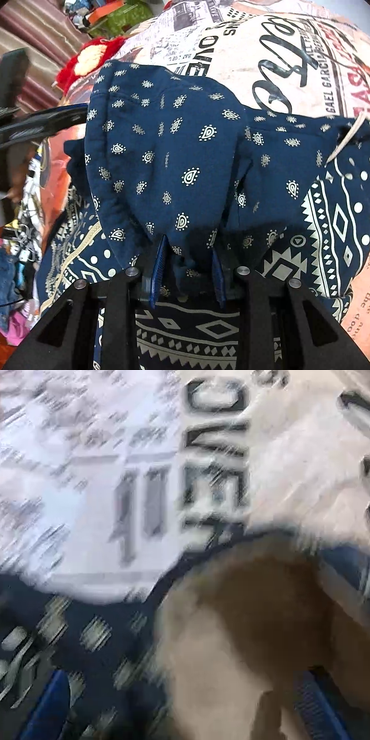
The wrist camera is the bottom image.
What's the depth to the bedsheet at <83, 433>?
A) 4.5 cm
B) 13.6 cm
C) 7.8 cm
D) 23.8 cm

D)

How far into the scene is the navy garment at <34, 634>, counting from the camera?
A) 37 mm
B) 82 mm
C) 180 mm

C)

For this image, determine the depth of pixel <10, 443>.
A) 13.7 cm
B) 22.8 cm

B)

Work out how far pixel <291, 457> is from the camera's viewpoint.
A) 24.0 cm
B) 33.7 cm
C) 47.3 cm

A)

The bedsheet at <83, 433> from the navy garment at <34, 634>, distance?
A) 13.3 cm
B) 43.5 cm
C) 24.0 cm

A)

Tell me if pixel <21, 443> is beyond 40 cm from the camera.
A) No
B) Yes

A)

